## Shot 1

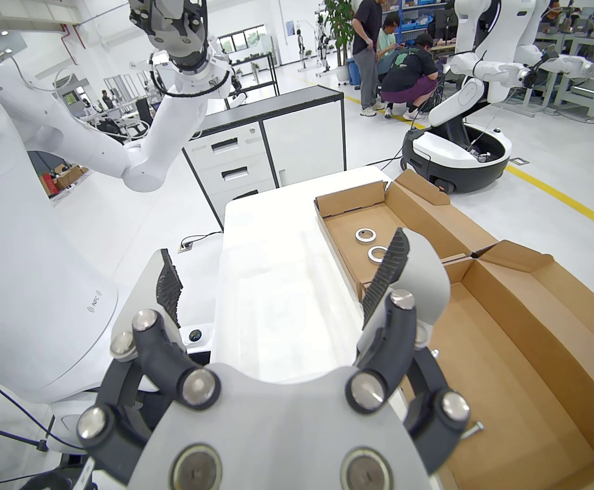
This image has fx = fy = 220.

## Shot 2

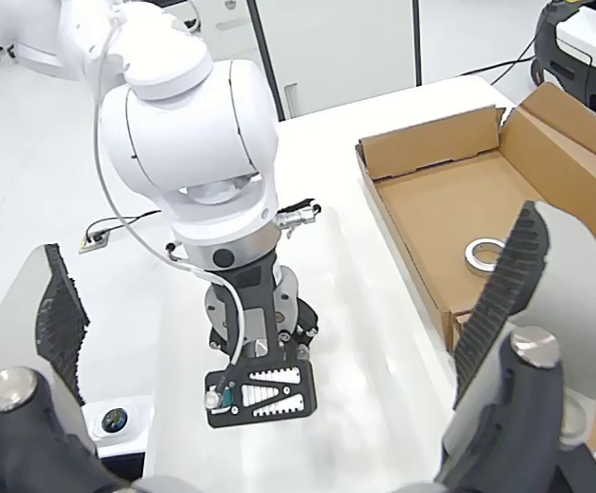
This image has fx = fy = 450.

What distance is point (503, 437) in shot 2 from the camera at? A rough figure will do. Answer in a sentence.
The depth of point (503, 437) in shot 2 is 7 centimetres.

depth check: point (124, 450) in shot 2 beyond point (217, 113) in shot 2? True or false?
true

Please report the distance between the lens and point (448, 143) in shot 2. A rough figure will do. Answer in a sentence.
The photo places point (448, 143) in shot 2 at a depth of 65 centimetres.

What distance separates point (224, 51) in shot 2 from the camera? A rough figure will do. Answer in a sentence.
From the lens, point (224, 51) in shot 2 is about 100 centimetres away.

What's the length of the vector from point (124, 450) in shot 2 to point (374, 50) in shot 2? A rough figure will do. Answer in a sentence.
Going straight from point (124, 450) in shot 2 to point (374, 50) in shot 2 covers 96 centimetres.

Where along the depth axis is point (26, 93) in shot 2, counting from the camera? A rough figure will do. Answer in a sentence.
The depth of point (26, 93) in shot 2 is 325 centimetres.

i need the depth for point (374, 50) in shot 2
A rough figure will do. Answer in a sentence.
The camera sees point (374, 50) in shot 2 at a depth of 105 centimetres.

